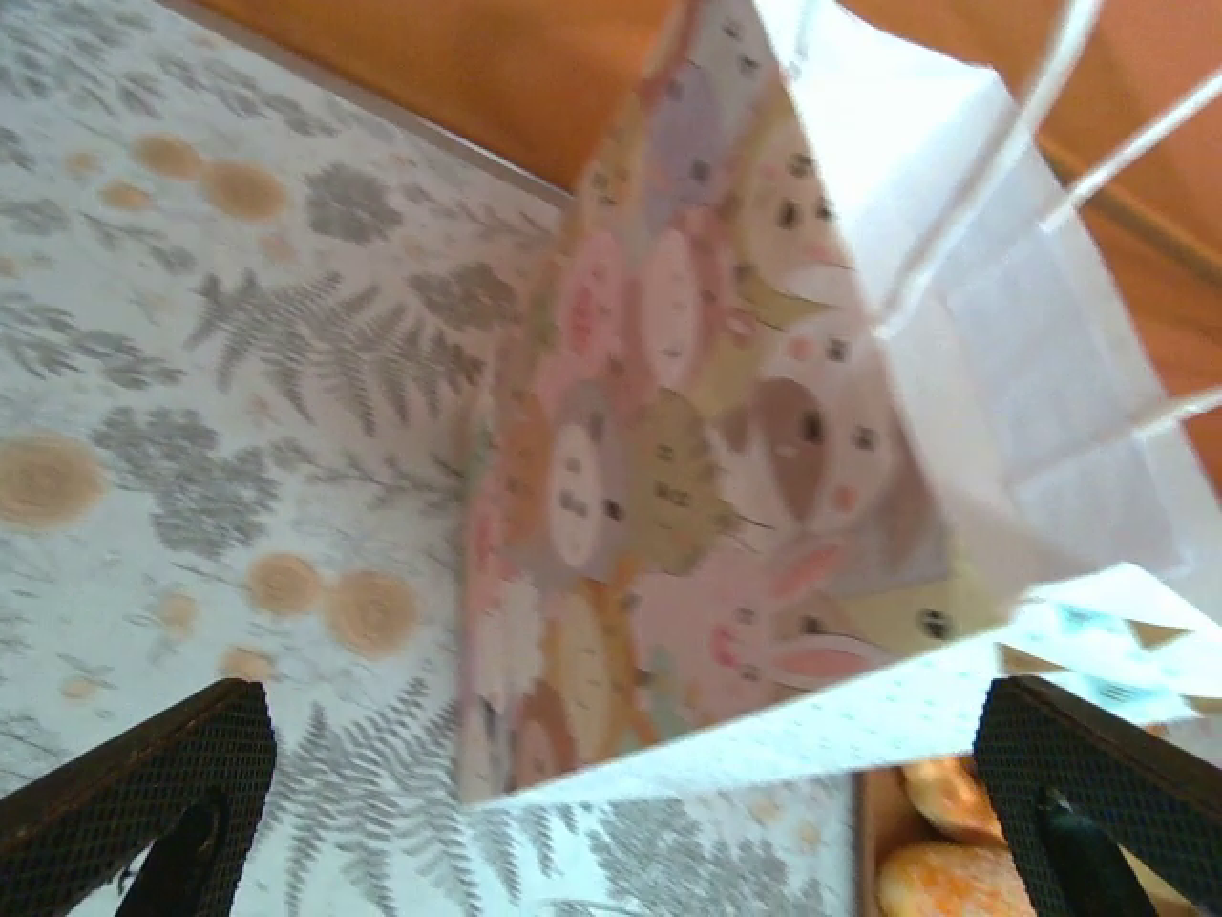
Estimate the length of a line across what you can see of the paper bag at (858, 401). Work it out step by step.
Physical size: about 25.6 cm
Edges: (489, 401), (1161, 401)
Apparent size = 1161 - 489 = 672 px
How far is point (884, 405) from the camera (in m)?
0.141
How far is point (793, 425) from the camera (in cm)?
16.3
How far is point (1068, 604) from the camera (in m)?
0.162
